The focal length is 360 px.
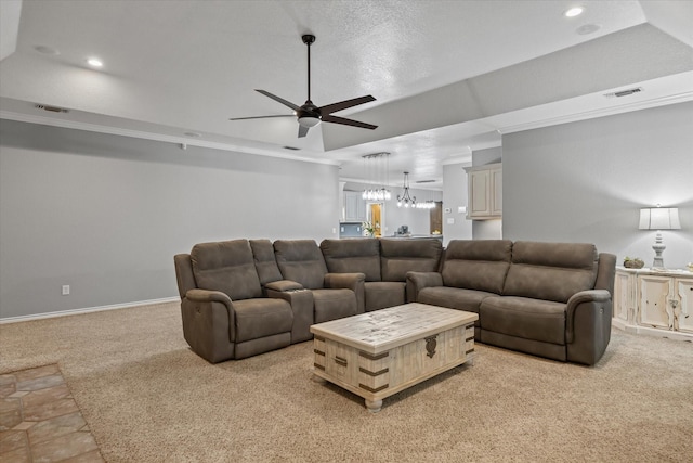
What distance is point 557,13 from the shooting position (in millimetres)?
2873

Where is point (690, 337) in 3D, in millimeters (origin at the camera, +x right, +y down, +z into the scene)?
(3558, 1098, 3764)

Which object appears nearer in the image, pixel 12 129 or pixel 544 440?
pixel 544 440

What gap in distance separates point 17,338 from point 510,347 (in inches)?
206

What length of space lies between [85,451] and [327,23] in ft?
11.1

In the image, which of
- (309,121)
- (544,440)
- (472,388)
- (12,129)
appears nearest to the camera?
(544,440)

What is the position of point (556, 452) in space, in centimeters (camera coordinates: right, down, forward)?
(111, 117, 193)

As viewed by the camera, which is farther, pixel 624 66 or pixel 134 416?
pixel 624 66

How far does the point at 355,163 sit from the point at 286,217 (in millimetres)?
2102

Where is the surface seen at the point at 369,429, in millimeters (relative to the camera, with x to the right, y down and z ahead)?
(138, 1177, 2160)

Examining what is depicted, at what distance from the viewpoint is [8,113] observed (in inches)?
183

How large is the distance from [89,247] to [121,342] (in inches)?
82.7

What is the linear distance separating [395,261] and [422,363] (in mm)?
2434

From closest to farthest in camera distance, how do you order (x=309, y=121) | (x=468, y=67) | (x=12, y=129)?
(x=309, y=121), (x=468, y=67), (x=12, y=129)

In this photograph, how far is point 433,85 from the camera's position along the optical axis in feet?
14.6

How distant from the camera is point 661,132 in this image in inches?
170

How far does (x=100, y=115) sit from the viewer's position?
15.7 ft

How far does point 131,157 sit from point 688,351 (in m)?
7.30

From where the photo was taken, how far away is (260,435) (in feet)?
6.95

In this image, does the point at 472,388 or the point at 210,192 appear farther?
the point at 210,192

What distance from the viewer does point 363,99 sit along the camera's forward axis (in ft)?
10.4

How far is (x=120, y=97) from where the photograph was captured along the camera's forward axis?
448cm

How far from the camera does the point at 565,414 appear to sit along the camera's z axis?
7.60 feet
